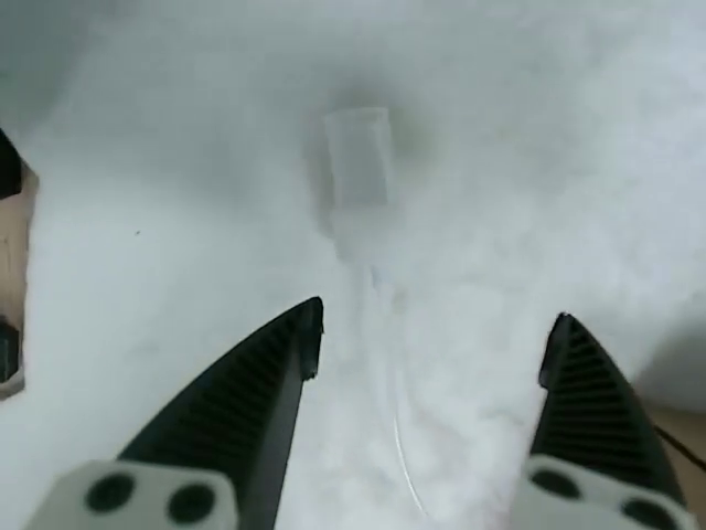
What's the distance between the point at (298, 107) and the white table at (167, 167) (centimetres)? Around 4.1 cm, point to point.
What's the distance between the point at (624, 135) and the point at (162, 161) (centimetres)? Around 14.6 cm, point to point.
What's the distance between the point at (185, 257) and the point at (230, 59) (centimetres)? Around 5.9 cm, point to point.
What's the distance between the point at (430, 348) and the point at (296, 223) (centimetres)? Around 6.2 cm, point to point.
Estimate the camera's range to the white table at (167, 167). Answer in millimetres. It's 143 mm away.
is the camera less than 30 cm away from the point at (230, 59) yep
